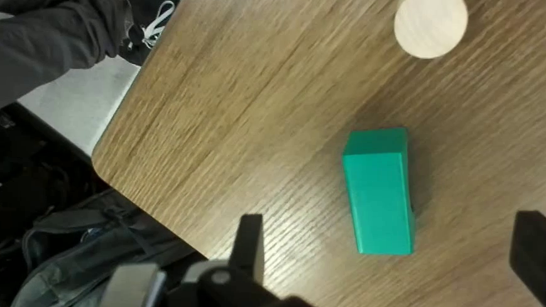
which one closer to camera, the point at (x=61, y=91) or the point at (x=257, y=51)?

point at (x=257, y=51)

What's the camera's distance to the point at (x=38, y=139) in centimetres?

108.1

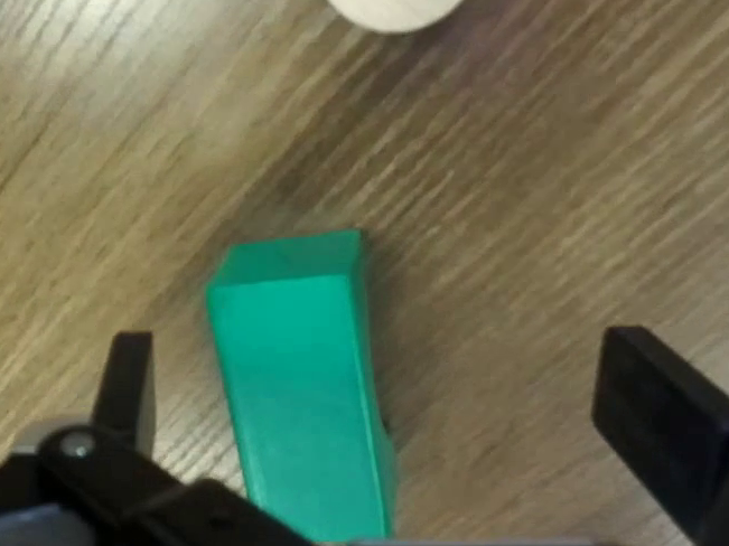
which one closer to camera, the point at (x=347, y=298) or the point at (x=529, y=212)?

point at (x=347, y=298)

What's the camera's distance to the point at (x=317, y=285) in centimetres?

14.7

